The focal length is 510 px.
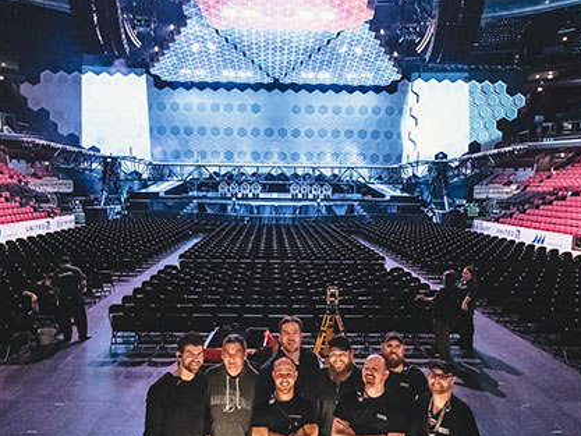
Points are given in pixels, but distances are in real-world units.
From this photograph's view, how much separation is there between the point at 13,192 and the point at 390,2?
27.2 m

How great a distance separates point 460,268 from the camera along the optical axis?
14624 mm

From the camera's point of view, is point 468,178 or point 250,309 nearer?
point 250,309

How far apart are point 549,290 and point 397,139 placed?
32988mm

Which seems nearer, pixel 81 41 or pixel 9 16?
pixel 81 41

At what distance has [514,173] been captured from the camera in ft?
117

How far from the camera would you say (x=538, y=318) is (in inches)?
383

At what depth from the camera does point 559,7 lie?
1345 inches

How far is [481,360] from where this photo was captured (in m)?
8.59

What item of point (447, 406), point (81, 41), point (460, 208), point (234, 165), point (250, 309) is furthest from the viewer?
point (234, 165)

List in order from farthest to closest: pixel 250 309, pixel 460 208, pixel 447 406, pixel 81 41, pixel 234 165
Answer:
pixel 234 165 > pixel 460 208 > pixel 81 41 > pixel 250 309 > pixel 447 406

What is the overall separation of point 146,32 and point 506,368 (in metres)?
27.3

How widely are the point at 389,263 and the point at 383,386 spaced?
50.9ft

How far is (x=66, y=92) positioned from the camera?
36963 millimetres

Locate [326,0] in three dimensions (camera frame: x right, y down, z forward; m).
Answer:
(2.23, -13.18, 32.85)

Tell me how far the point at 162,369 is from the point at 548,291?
8123 millimetres

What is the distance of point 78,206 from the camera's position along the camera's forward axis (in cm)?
3034

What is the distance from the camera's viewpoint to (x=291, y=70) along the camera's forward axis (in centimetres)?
4124

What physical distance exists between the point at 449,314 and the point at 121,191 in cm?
3081

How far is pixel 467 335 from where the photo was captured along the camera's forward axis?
8.97m

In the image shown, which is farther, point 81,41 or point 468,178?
point 468,178

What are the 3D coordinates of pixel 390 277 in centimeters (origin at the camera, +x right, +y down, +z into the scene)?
(227, 138, 1150)

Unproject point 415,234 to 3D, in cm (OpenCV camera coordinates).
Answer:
(541, 77, 2210)
